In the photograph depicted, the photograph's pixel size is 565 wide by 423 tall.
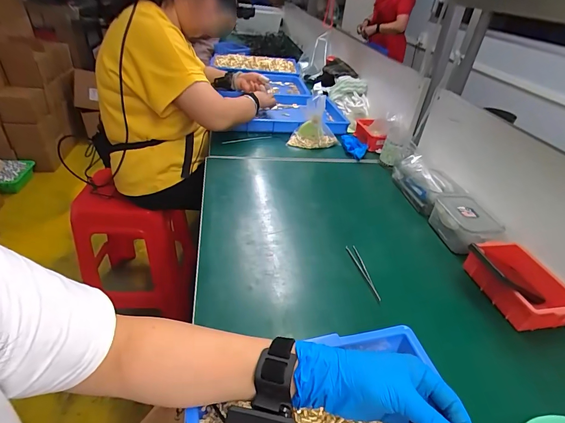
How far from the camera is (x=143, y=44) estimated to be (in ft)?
2.836

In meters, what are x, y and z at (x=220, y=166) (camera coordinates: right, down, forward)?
(-0.162, -0.118, 0.844)

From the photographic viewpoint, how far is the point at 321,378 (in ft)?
0.960

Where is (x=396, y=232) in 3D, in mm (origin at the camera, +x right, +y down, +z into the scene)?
(265, 49, 756)

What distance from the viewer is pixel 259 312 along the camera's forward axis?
491mm

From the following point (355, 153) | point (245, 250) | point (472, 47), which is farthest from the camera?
point (355, 153)

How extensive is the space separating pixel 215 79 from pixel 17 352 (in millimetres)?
1127

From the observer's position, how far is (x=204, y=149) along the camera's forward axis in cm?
106.0

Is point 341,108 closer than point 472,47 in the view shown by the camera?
No

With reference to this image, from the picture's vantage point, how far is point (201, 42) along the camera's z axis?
2.047 meters

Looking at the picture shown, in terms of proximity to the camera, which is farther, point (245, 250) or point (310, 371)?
point (245, 250)

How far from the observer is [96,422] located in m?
1.057

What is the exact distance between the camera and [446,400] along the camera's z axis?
282 millimetres

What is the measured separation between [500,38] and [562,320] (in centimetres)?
236.6

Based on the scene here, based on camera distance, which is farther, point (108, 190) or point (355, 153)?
point (108, 190)

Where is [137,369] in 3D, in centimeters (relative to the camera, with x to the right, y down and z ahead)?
(-13.6, 14.8, 30.6)

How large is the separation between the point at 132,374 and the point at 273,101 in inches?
38.67

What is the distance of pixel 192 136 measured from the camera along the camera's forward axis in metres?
1.020

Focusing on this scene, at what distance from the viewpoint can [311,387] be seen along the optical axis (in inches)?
11.62

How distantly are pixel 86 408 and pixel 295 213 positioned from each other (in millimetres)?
1015

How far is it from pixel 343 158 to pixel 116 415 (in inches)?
43.49

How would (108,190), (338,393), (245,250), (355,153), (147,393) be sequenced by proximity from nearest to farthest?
(338,393) < (147,393) < (245,250) < (355,153) < (108,190)

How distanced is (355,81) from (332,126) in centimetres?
29.3
